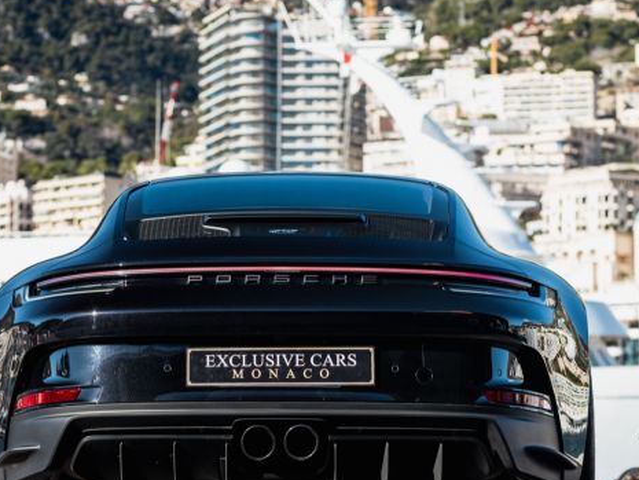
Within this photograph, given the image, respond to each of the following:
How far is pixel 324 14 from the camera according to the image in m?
36.8

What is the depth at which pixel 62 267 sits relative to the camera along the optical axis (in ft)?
19.0

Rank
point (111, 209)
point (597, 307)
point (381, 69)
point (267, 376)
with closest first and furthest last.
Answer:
point (267, 376)
point (111, 209)
point (597, 307)
point (381, 69)

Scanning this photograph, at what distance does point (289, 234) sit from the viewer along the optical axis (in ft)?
19.0

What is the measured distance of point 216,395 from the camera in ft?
18.0

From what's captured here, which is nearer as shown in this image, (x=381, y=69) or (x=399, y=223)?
(x=399, y=223)

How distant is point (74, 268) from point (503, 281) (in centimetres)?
140

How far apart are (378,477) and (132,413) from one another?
81 cm

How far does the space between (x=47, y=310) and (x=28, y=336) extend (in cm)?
11

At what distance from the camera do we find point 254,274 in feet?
18.2

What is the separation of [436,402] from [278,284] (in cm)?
62

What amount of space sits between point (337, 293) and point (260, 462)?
0.58 meters

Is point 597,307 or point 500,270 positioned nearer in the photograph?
point 500,270

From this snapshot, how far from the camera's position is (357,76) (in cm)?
3227

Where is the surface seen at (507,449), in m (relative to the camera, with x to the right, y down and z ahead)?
(0.60, 0.67, 5.59)

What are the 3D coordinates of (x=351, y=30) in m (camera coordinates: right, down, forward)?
(0.66, -4.38, 36.91)

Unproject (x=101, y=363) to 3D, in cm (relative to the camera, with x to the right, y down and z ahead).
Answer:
(-70, 40, 560)

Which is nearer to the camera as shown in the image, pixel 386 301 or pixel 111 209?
pixel 386 301

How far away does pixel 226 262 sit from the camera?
5.59 metres

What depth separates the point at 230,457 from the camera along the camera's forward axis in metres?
5.50

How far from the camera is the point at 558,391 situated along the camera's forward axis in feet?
18.9

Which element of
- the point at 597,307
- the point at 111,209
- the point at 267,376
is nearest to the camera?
the point at 267,376

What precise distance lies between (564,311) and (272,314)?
107 centimetres
